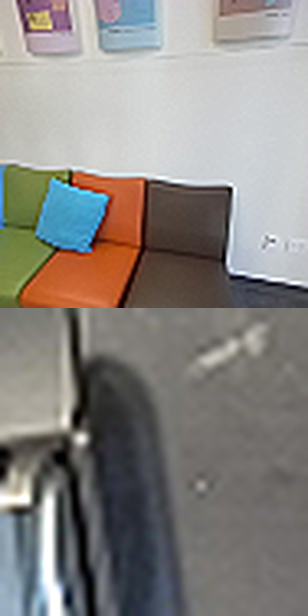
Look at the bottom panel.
**Depth estimate for pixel (169,477), please. Give it in cm. A rough figure will do. Say it as you would aloud.**
Forty-one centimetres.

**What's the camera depth reading for pixel (248,517)? Give it in cm. A rough figure will do. Say it as you would aloud.**
Forty-one centimetres.

**How far away from the viewer does pixel (241,398) sit? Give it in cm. A rough figure will do. Say it as you would aloud.**
Forty-two centimetres.

